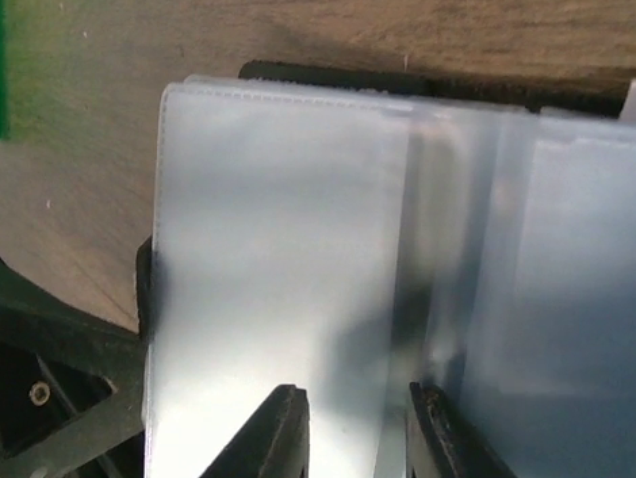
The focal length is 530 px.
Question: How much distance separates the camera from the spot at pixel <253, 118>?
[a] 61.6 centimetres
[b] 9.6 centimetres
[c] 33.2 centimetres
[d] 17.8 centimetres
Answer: [b] 9.6 centimetres

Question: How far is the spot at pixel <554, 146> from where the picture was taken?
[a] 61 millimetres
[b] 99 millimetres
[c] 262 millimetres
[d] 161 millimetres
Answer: [a] 61 millimetres

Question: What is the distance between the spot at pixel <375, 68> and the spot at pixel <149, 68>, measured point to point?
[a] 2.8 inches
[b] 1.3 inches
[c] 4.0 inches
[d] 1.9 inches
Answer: [c] 4.0 inches

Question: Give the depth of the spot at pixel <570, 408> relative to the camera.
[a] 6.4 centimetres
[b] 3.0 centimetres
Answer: [a] 6.4 centimetres

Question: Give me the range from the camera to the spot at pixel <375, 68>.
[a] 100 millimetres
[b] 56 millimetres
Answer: [a] 100 millimetres

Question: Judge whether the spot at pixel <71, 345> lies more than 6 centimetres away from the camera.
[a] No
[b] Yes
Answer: [b] Yes

